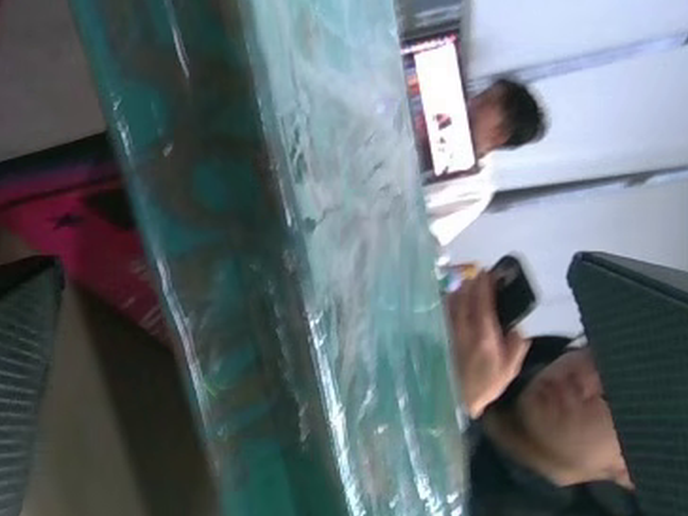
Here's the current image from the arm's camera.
Input: Next, the distance between the surface at (617, 320) and the surface at (146, 38). In centimeters, please. A rough figure will do. Format: JSON
Output: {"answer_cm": 7}
Input: Find the depth of the surface at (259, 214). In centimeters, please. A rough figure will do. Format: JSON
Output: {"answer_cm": 8}
Input: How far into the scene is the surface at (647, 343), counting from the camera (centimeters)? A rough figure will do. Format: JSON
Output: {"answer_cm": 9}
Input: Which of the two, the surface at (617, 320) or the surface at (146, 38), is further from the camera? Format: JSON
Output: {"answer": "surface at (617, 320)"}
Input: distance camera the surface at (4, 412)
In centimeters, please. A rough figure will do. Format: JSON
Output: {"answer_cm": 7}
Input: Is distance camera to the surface at (10, 458) smaller than 4 centimetres? Format: JSON
Output: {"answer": false}
Input: Compute the depth of the surface at (167, 103) in camera coordinates. In centimeters, please. A rough figure will do. Format: JSON
Output: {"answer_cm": 8}
Input: Based on this photo, what's the distance between the surface at (167, 103) and the surface at (647, 343) (centimeters)? A rough figure will do. Format: JSON
Output: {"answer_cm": 6}
